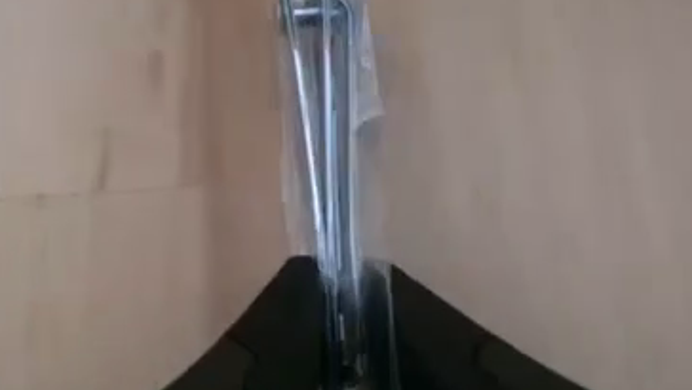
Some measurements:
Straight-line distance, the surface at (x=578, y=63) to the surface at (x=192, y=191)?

8.3 centimetres

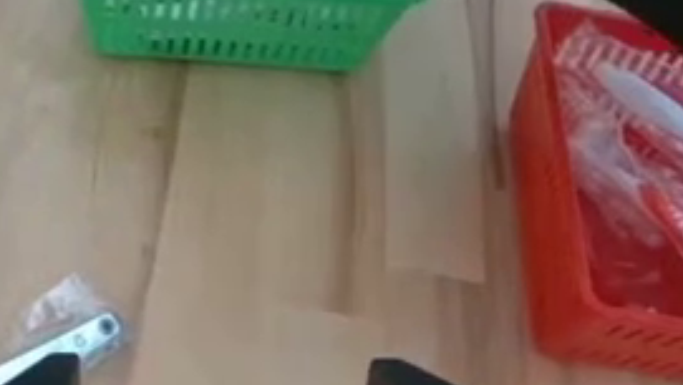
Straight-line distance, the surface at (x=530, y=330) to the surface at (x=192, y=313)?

13.4 centimetres

